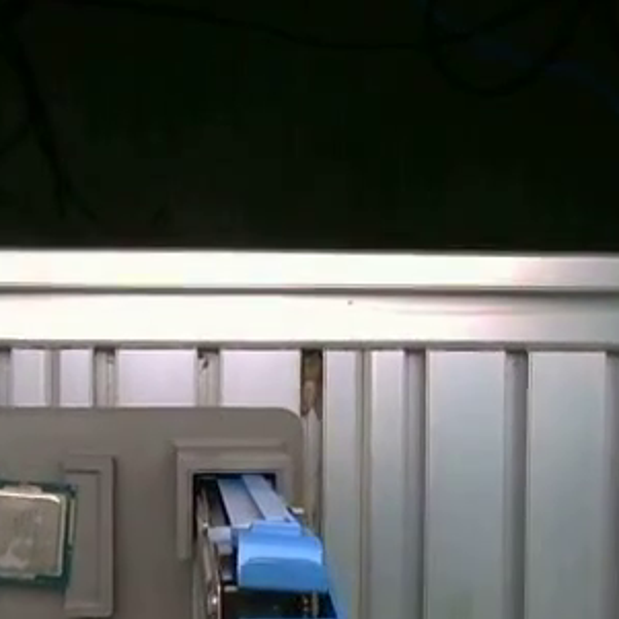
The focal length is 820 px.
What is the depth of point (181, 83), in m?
1.133
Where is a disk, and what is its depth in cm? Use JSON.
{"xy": [268, 572], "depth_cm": 16.3}
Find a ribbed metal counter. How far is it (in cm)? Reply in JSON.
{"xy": [587, 480], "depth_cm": 31.5}
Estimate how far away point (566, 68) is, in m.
1.138
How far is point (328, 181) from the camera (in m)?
1.140
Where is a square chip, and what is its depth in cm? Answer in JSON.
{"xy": [21, 533], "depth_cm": 29.0}
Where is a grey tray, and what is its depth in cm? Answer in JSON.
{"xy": [134, 443], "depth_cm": 30.2}
